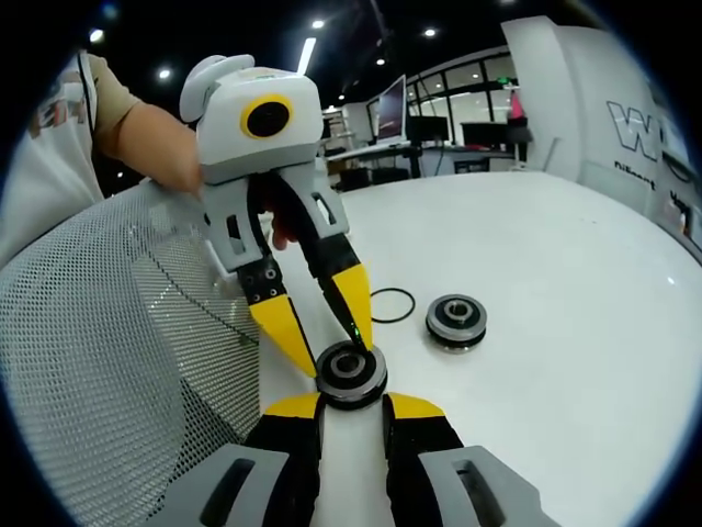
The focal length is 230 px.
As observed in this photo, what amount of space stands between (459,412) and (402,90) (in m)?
0.767

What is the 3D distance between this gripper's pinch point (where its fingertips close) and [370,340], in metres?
0.027

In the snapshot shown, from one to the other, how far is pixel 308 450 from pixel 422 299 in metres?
0.149

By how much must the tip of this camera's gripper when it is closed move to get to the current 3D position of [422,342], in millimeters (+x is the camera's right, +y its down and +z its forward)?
(43, -18, 24)

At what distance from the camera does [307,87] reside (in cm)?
9.0

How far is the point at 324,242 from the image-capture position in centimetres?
12.8

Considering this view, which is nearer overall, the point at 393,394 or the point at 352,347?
the point at 393,394

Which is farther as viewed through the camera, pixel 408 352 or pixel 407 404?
pixel 408 352

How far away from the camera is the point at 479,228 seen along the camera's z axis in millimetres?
282

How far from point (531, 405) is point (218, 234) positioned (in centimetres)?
20.3

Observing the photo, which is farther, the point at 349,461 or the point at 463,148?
the point at 463,148

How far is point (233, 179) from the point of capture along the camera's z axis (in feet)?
0.377

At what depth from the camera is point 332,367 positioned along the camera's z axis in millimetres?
124

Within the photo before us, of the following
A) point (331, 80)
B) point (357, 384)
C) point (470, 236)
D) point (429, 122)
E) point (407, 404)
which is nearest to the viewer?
point (407, 404)

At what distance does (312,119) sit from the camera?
0.343ft

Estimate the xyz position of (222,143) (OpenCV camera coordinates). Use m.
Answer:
(-0.065, -0.067, 0.087)

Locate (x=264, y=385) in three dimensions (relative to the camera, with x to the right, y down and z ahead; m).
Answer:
(-0.060, 0.073, 0.137)

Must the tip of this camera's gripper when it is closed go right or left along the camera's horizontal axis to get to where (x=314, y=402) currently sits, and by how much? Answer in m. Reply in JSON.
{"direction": "left", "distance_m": 0.022}

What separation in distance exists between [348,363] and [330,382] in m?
0.015

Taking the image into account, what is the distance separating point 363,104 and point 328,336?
15.114ft

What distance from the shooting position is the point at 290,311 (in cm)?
11.3

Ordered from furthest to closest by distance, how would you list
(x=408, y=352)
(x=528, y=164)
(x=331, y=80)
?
(x=331, y=80), (x=528, y=164), (x=408, y=352)

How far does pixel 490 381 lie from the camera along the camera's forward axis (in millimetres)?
112

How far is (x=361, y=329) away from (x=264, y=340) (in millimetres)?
93

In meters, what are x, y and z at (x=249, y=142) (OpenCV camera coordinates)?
(-0.053, -0.069, 0.094)

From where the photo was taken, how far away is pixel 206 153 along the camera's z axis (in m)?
0.086

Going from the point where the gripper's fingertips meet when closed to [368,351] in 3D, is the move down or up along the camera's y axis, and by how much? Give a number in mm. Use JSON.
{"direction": "up", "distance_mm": 20}
